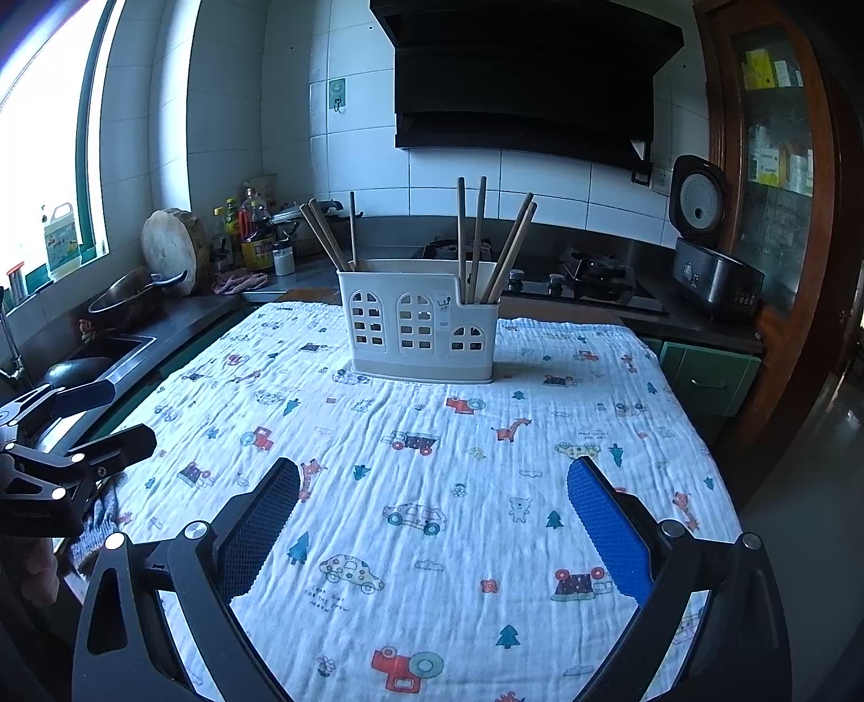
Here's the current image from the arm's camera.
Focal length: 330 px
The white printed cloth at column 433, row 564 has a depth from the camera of 22.1 cm.
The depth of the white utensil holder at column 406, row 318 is 38.9 cm.
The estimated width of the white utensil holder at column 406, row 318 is 18.6 cm.
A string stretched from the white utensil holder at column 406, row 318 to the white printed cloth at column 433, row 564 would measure 26.8 cm.
